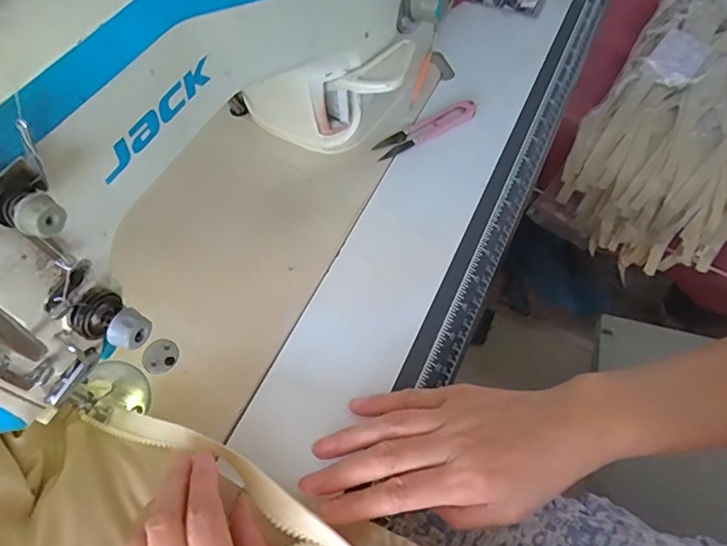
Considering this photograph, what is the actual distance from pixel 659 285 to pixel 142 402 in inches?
34.35

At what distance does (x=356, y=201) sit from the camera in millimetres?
428

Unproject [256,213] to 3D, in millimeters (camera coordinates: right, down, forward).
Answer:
(-88, -49, 428)

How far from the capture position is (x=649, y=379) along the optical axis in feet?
1.025

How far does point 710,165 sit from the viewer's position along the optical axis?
62.8 cm

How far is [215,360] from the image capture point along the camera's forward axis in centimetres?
36.1

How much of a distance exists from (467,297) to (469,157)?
130 millimetres

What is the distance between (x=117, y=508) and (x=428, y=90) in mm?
411

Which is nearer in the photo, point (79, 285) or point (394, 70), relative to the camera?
point (79, 285)

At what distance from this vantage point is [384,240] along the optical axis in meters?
0.404

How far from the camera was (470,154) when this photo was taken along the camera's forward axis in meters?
0.445

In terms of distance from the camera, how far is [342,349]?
1.185 ft

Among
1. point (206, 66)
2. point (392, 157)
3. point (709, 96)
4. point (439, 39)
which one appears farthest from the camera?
point (709, 96)

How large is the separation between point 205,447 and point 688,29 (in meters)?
0.817

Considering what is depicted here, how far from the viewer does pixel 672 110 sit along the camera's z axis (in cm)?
66.4

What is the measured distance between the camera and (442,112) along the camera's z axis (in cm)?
46.9

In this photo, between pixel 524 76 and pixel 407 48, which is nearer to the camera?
pixel 407 48

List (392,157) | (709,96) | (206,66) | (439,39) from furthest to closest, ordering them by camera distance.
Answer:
1. (709,96)
2. (439,39)
3. (392,157)
4. (206,66)

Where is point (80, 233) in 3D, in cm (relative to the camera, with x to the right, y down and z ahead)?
(-12.1, -1.7, 22.3)

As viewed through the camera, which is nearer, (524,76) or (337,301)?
(337,301)

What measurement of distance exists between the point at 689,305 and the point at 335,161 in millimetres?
782

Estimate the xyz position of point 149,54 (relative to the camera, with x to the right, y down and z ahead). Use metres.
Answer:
(-0.090, -0.092, 0.220)

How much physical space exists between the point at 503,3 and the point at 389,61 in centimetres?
27.5
